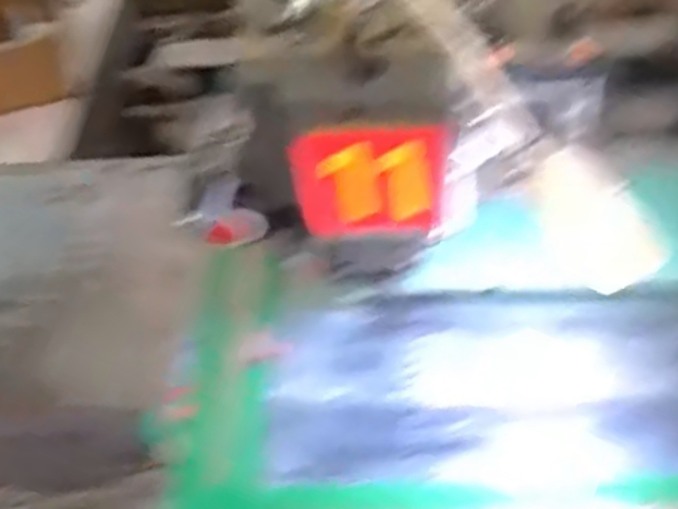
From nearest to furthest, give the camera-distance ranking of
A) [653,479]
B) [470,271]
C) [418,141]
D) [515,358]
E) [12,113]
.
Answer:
1. [418,141]
2. [653,479]
3. [515,358]
4. [470,271]
5. [12,113]

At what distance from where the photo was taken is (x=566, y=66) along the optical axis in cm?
58.1

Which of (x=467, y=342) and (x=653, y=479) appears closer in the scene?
(x=653, y=479)

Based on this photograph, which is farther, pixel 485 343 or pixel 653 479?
pixel 485 343

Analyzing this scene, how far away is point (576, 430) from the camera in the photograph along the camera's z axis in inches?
21.15

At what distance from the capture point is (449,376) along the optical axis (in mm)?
572

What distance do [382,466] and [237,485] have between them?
0.088 meters

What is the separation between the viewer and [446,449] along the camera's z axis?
0.549 metres

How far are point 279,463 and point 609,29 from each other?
0.465 metres

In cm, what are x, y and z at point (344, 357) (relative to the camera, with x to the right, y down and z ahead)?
(0.4, 6.7, 58.9)

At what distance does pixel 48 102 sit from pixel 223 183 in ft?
1.369

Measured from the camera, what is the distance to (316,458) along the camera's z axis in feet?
1.822

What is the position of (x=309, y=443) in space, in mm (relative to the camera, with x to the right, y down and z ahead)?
(-18, 118, 561)

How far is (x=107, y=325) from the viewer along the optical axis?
62.6 cm

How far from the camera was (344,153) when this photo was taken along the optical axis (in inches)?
16.93

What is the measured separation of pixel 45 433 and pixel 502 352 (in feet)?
0.960

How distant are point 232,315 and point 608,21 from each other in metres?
0.407

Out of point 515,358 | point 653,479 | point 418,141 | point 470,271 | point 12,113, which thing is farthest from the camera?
point 12,113

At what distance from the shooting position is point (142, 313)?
626mm

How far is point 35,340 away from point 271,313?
164mm

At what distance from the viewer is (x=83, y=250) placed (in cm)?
67.6

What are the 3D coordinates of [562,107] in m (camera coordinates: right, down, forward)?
(0.151, -0.100, 0.601)

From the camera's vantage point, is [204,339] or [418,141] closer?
[418,141]
